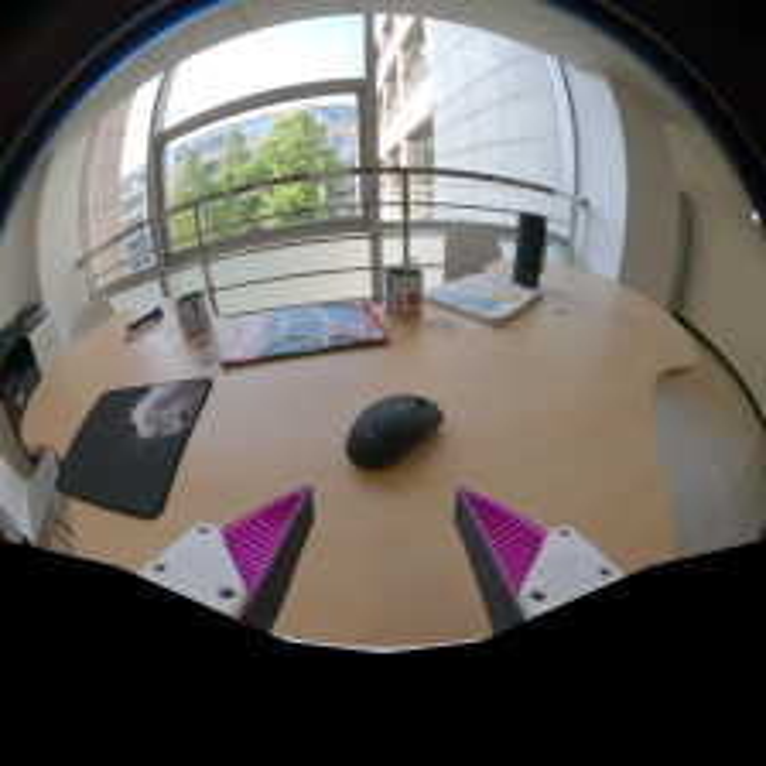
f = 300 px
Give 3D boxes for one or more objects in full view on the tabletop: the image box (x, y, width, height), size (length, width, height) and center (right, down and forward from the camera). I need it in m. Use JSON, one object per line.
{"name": "black computer mouse", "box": [345, 393, 100, 75], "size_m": [0.095, 0.051, 0.039], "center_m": [0.010, 0.050, 0.291]}

